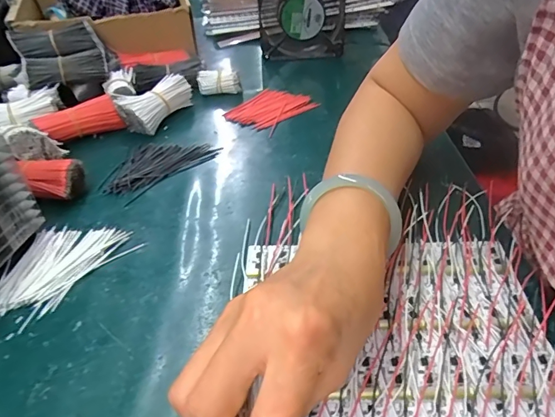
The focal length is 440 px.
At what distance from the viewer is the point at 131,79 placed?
1.817 feet

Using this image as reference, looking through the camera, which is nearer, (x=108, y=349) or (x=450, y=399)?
(x=450, y=399)

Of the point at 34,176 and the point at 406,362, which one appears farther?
the point at 34,176

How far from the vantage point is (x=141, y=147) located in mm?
476

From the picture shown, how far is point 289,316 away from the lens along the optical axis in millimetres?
191

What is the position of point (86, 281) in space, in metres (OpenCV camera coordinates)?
(-0.140, 0.053, 0.337)

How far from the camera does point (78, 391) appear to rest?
0.27 metres

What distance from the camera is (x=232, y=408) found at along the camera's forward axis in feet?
0.63

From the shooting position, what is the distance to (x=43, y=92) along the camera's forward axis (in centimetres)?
51.2

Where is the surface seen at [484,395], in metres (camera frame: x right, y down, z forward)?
(0.118, 0.106, 0.245)

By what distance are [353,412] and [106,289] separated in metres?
0.20

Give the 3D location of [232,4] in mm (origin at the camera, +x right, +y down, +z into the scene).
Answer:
(-77, -357, 784)

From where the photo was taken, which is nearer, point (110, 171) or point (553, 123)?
point (553, 123)

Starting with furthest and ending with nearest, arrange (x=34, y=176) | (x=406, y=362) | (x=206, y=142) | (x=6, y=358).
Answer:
(x=206, y=142)
(x=34, y=176)
(x=6, y=358)
(x=406, y=362)

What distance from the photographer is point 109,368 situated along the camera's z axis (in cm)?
27.7

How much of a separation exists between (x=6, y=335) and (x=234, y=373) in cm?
19.1

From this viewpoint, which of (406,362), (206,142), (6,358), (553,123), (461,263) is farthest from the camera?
(206,142)

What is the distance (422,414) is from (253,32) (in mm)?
615

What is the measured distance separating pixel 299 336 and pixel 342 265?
6.0cm

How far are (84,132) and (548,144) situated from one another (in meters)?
0.44

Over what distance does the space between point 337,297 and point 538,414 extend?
0.14 meters

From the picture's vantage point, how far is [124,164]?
454mm

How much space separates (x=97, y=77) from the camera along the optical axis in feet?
1.78
